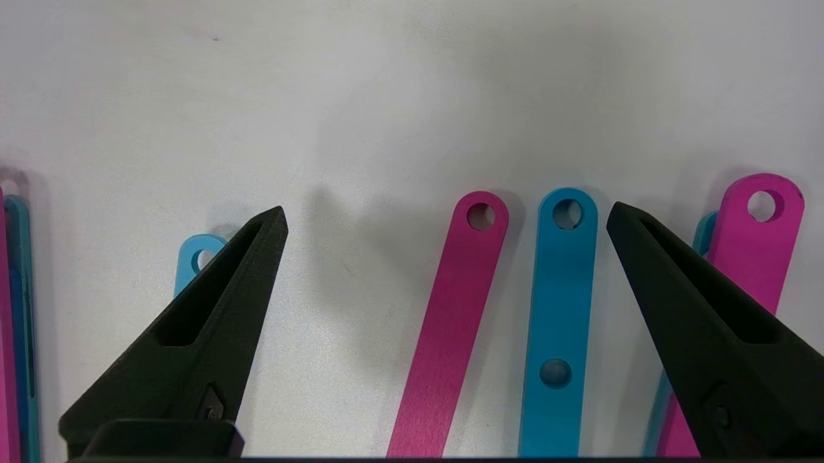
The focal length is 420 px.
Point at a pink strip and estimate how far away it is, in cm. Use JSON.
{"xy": [450, 328], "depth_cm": 13.7}
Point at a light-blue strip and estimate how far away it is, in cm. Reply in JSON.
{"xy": [559, 321], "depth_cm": 13.2}
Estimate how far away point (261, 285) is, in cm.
10.9
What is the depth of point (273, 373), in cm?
15.2
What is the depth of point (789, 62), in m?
0.129
